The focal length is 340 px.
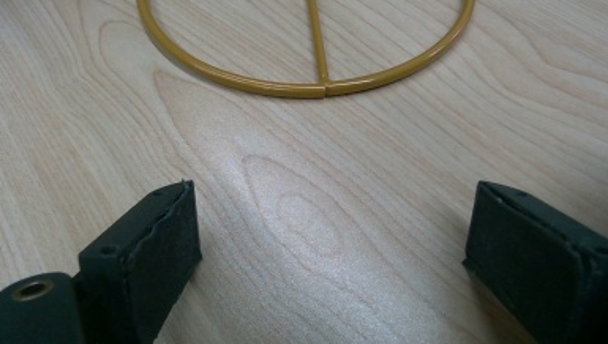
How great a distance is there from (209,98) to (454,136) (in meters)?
0.091

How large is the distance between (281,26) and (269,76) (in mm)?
30

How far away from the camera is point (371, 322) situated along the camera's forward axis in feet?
0.299

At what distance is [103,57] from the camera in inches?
5.58

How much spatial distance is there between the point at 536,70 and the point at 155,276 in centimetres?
15.4

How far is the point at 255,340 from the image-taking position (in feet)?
0.292

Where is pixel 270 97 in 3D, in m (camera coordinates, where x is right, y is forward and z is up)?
(-0.013, 0.131, 0.028)

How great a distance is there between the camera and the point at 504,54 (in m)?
0.142

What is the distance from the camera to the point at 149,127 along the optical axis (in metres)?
0.124

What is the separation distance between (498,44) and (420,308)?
0.381 ft

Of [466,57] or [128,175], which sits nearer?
[128,175]

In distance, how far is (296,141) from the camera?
121mm

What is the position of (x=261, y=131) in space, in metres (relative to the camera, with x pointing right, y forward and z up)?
(-0.015, 0.123, 0.014)

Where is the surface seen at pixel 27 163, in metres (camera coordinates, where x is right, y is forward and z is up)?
(-0.095, 0.117, 0.003)

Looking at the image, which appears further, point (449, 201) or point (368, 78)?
point (368, 78)

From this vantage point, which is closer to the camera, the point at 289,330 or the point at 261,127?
the point at 289,330

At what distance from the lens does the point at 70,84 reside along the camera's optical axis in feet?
0.442

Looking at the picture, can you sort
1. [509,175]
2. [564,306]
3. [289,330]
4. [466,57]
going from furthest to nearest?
[466,57] → [509,175] → [289,330] → [564,306]

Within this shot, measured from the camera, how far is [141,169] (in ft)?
0.377

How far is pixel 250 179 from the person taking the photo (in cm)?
11.3

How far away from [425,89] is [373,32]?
0.120 feet

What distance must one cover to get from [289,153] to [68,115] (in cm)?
8.4

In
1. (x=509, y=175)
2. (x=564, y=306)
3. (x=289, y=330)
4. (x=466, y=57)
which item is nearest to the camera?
(x=564, y=306)
